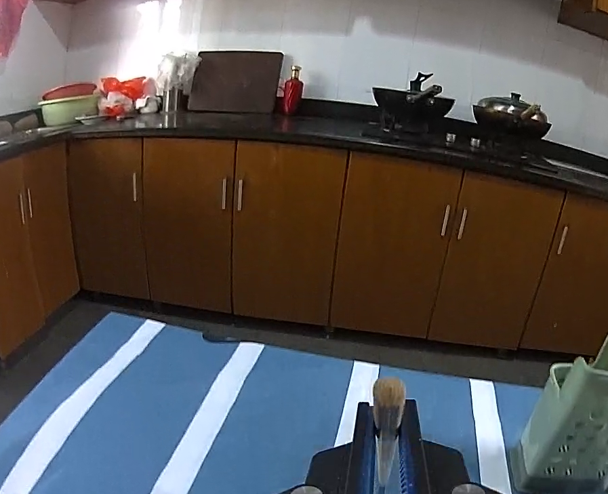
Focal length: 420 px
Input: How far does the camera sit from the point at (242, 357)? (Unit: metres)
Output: Roughly 0.438 m
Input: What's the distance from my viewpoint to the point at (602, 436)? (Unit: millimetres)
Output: Roughly 233 mm
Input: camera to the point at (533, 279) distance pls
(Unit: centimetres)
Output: Roughly 134.8 cm
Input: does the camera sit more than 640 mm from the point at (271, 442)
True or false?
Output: False
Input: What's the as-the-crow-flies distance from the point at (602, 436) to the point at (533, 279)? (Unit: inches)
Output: Roughly 49.8 in
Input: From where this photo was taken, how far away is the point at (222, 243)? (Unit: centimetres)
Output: Roughly 150.6 cm
